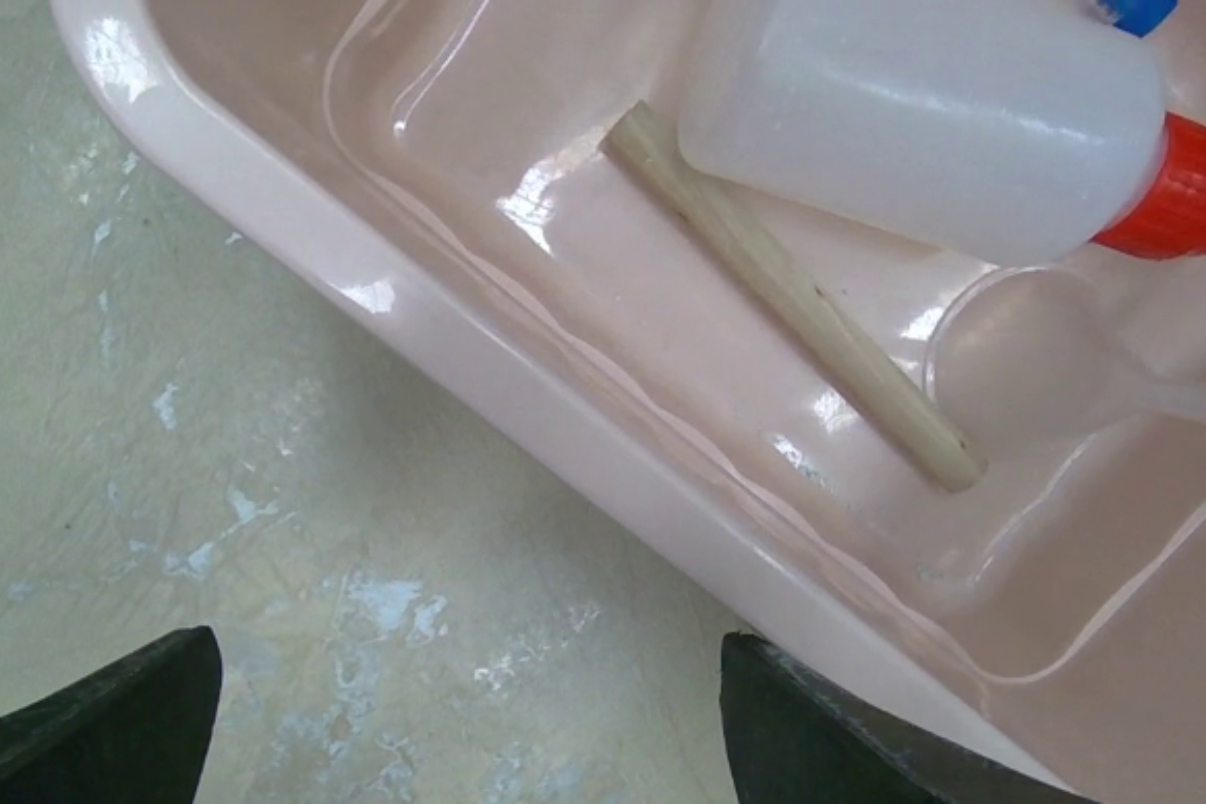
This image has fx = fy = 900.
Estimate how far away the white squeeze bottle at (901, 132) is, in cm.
21.4
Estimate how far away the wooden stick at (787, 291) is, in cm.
27.3
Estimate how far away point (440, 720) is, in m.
0.297
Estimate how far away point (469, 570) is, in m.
0.284
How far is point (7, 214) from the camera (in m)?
0.249
